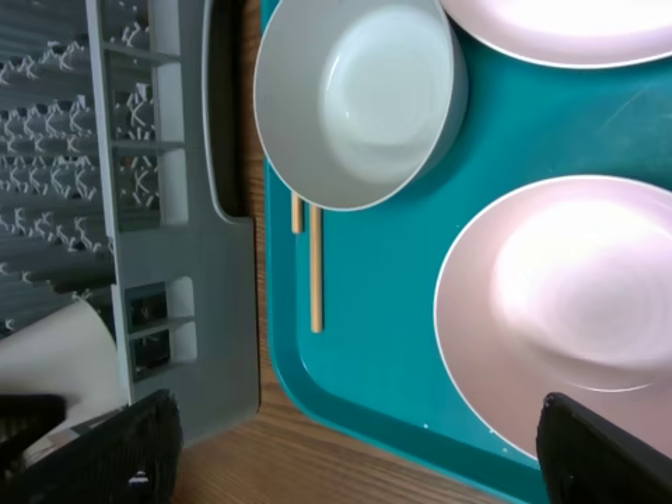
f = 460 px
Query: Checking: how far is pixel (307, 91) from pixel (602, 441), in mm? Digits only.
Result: 242
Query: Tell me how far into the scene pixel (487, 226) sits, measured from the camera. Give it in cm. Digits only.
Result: 19.3
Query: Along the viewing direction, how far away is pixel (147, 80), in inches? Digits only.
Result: 11.2
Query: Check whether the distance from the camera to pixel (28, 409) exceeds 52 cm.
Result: Nope.
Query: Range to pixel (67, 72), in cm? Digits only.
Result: 40.4
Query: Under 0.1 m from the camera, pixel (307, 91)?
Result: Nope.
